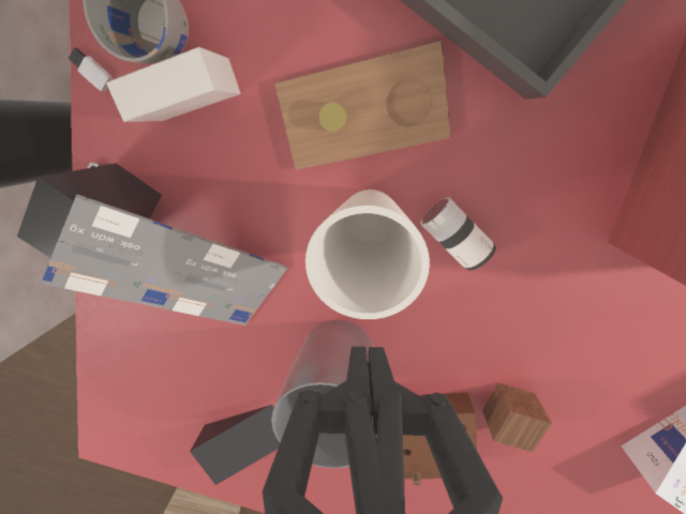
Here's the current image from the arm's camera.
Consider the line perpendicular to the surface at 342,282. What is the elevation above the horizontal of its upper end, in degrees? 6°.
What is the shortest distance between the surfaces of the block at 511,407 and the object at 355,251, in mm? 199 mm.
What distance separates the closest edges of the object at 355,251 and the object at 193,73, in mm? 125 mm.
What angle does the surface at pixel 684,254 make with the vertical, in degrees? 0°.
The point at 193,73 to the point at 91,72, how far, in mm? 127 mm.
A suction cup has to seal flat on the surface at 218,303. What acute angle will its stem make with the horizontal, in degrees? 58°.
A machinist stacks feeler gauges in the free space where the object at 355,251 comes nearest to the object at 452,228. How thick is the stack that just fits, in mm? 17 mm.
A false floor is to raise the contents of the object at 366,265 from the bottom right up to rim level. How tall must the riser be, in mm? 110 mm.
